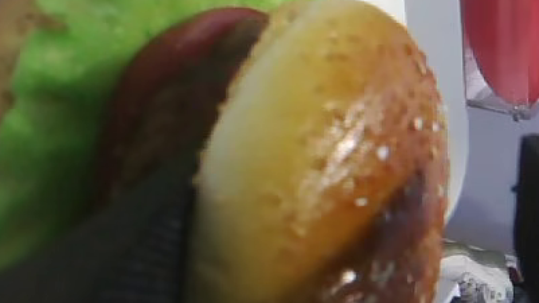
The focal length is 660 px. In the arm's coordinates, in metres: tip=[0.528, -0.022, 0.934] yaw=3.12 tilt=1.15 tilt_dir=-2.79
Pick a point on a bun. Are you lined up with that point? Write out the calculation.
Bun: at (324, 195)
Where the gripper would land if lowered vertically: (371, 208)
Offset right in the image ≈ -0.026 m
Offset up in the image ≈ 0.008 m
Image right, in the arm's axes = (cos(yaw), sin(yaw)) = (cos(3.12), sin(3.12)) = (-1.000, 0.022)
Image up, in the arm's axes = (-sin(yaw), cos(yaw)) = (-0.022, -1.000)
Move = offset right × image right + offset up × image up = -0.026 × (-1.000, 0.022) + 0.008 × (-0.022, -1.000) = (0.026, -0.009) m
Goal = tip + move = (0.528, -0.022) + (0.026, -0.009) = (0.554, -0.031) m
Distance to move = √(0.026² + (-0.009)²) = 0.028 m
Lined up (within 0.02 m)? 0.028 ≥ 0.02, so no
